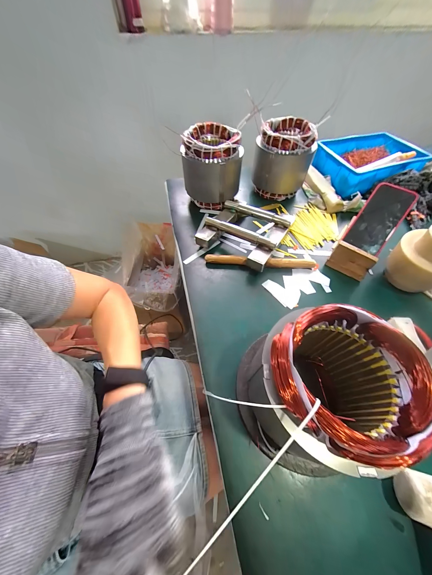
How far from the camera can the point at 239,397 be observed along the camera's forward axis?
31.4cm

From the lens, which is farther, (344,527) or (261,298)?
(261,298)

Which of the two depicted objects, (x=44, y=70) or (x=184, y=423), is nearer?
(x=184, y=423)

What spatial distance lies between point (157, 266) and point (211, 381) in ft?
2.97

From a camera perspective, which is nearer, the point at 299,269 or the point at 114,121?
the point at 299,269

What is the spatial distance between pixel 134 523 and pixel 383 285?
56.4cm

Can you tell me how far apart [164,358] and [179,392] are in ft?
0.36

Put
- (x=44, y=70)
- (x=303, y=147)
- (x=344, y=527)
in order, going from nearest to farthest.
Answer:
(x=344, y=527), (x=303, y=147), (x=44, y=70)

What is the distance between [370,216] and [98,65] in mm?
1233

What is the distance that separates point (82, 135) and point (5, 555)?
1735 mm

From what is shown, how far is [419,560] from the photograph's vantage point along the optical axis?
0.23 meters

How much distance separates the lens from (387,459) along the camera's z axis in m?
0.15

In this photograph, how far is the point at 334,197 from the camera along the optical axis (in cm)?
56.4

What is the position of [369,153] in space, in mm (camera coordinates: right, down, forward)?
(493, -433, 649)

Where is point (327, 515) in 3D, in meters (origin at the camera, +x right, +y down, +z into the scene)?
(0.142, 0.290, 0.256)

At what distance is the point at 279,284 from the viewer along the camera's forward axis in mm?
446

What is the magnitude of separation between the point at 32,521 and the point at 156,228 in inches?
42.42

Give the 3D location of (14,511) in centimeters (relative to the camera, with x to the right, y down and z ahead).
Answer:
(-16.3, 18.2, 16.4)

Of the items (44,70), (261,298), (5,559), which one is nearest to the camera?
(5,559)

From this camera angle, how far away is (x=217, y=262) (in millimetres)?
468

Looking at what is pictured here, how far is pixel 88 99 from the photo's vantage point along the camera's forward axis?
1049 mm

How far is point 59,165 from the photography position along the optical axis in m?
1.44

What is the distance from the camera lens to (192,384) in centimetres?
49.4
